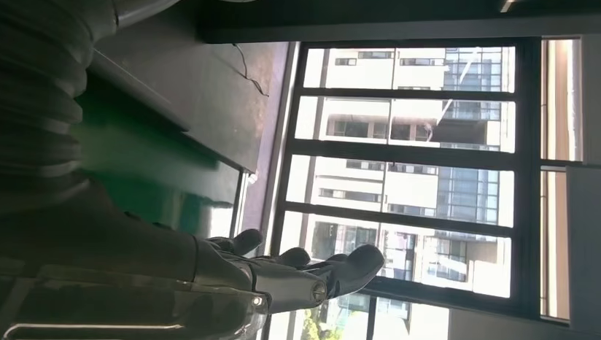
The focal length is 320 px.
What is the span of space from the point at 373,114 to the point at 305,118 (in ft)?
1.790

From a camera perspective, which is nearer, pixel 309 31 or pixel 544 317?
pixel 309 31

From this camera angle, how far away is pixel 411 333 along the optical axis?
2.001 m

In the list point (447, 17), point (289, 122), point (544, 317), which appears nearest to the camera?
point (447, 17)

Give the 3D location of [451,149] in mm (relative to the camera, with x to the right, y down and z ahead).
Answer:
(1060, -141, 2218)

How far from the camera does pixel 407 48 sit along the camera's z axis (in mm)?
2513

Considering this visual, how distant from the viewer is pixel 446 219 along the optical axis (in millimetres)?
2130

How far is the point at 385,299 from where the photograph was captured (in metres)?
2.090

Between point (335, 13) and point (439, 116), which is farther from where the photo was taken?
point (439, 116)

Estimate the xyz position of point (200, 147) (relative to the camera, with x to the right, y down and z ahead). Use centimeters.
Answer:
(-17.0, -3.9, 53.0)

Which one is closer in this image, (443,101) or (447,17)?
(447,17)

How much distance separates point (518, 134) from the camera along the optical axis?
83.34 inches

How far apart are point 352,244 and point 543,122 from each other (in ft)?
4.968

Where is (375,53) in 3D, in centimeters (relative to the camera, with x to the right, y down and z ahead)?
(61.8, -95.4, 259.1)

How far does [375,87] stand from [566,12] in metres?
2.269

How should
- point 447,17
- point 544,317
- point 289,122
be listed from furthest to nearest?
point 289,122 > point 544,317 > point 447,17

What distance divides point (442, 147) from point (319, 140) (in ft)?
2.987

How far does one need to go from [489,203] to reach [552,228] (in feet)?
1.211

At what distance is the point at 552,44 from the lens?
2.180 metres

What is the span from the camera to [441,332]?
1.949 metres

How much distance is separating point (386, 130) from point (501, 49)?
0.992 metres

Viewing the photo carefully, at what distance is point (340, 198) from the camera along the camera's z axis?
2395 mm

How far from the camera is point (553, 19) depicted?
337 millimetres
